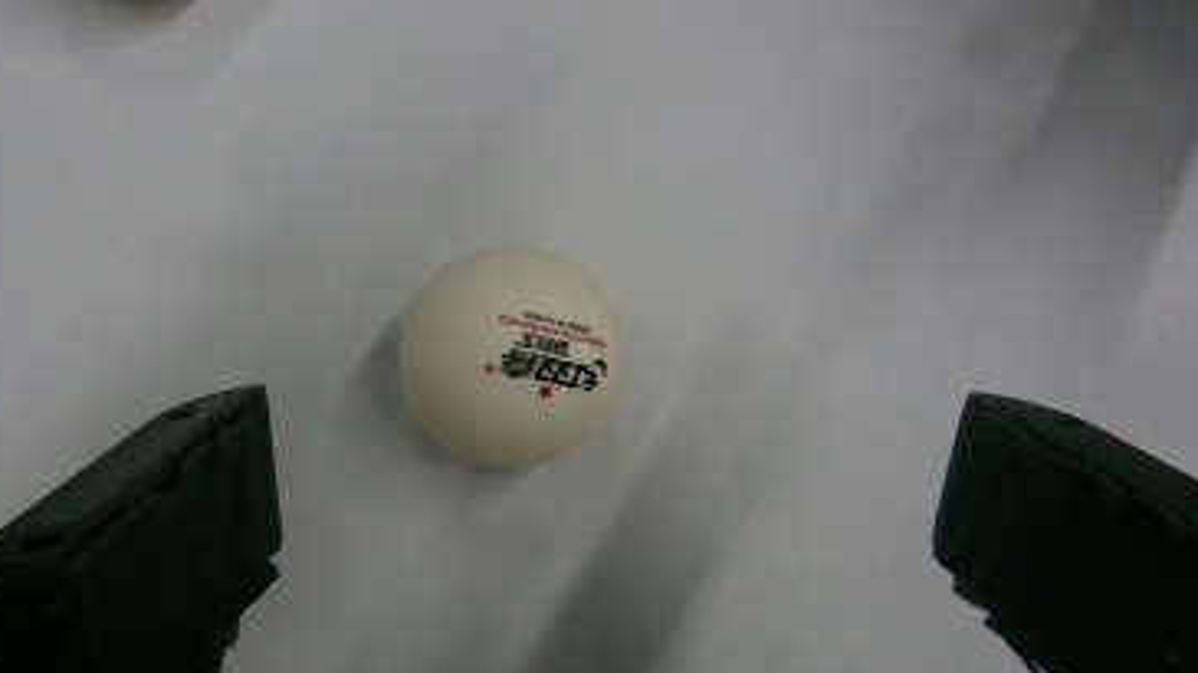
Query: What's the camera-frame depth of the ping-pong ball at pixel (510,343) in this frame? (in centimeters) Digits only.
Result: 11.2
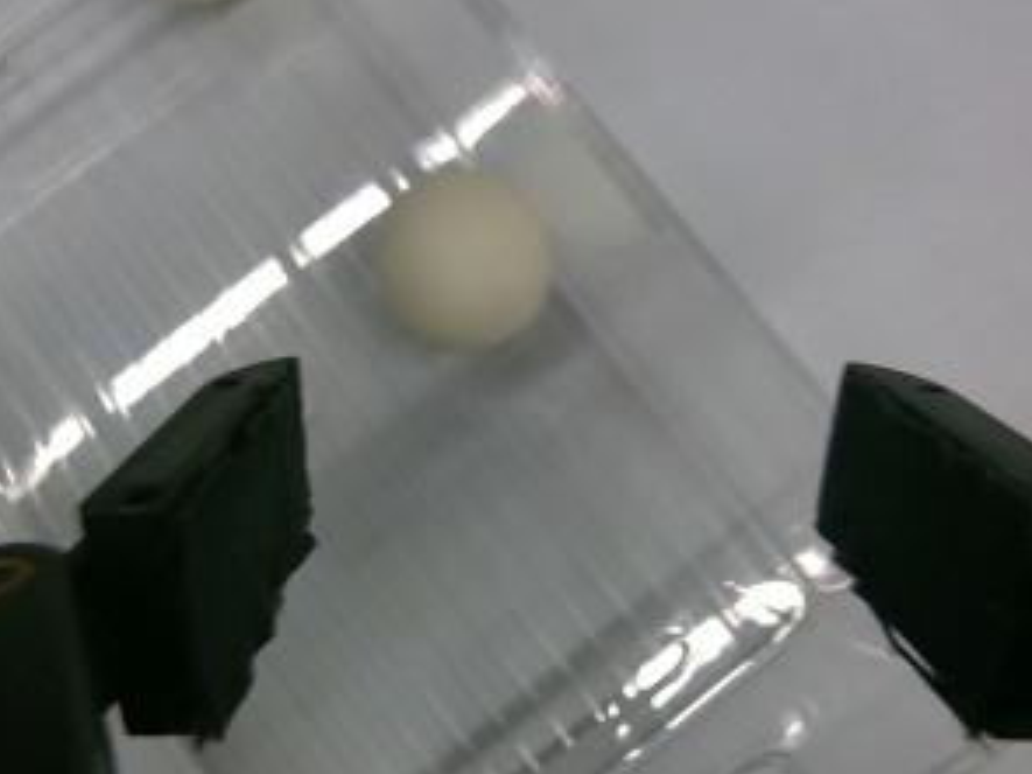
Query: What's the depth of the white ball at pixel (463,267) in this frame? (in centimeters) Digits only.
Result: 17.7
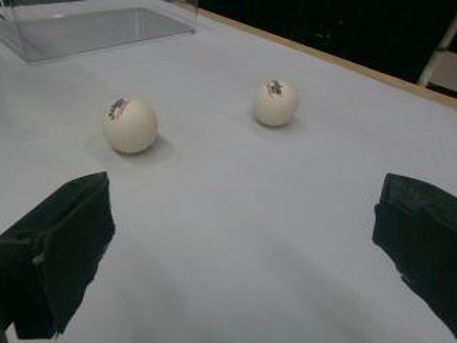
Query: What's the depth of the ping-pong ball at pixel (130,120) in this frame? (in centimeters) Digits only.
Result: 21.2
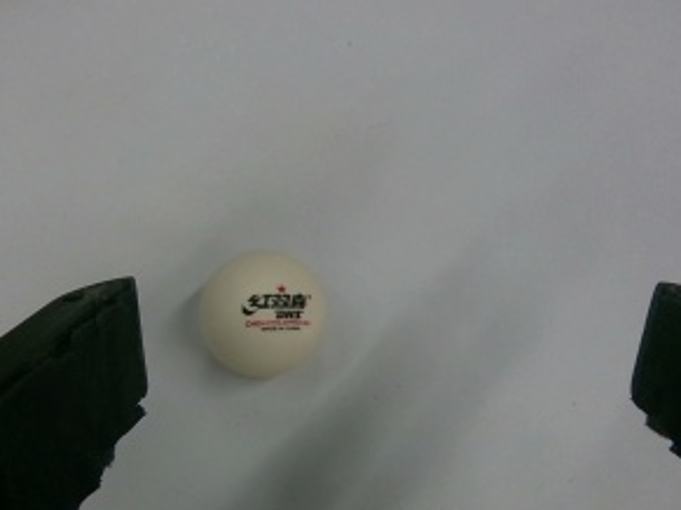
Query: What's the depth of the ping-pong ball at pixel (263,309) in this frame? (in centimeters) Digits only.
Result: 14.2
